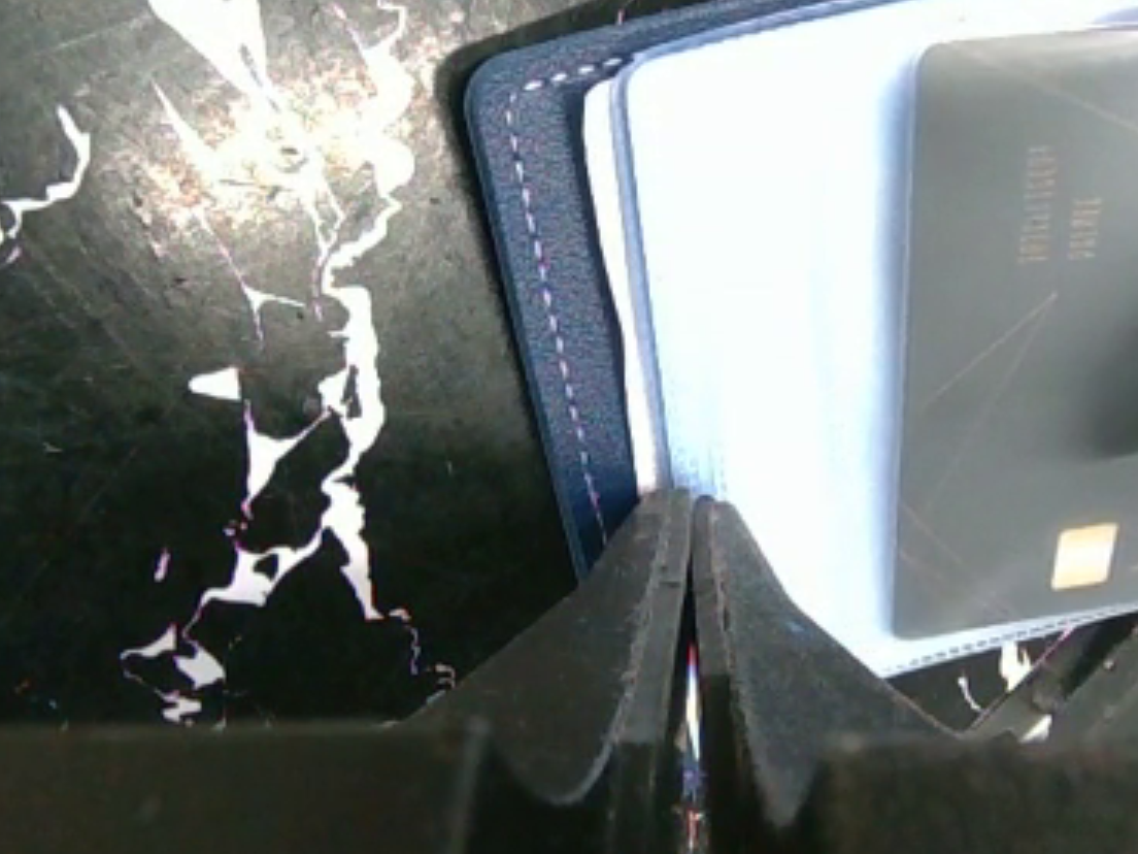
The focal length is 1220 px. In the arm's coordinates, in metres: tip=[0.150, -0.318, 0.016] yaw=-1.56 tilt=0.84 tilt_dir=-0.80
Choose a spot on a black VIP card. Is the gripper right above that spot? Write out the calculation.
Black VIP card: pixel (1117, 181)
Where the gripper would land: (656, 509)
Error right in the image: about 0.040 m
Error up in the image: about 0.043 m
Image right, in the arm's axes = (cos(yaw), sin(yaw)) = (cos(-1.56), sin(-1.56)) = (0.011, -1.000)
Image up, in the arm's axes = (-sin(yaw), cos(yaw)) = (1.000, 0.011)
Move = error right * image right + error up * image up = 0.040 * (0.011, -1.000) + 0.043 * (1.000, 0.011) = (0.043, -0.040) m
Goal = tip + move = (0.150, -0.318) + (0.043, -0.040) = (0.193, -0.358) m
Distance to move = sqrt(0.043^2 + (-0.040)^2) = 0.059 m
Lined up (within 0.02 m)? 0.059 >= 0.02, so no
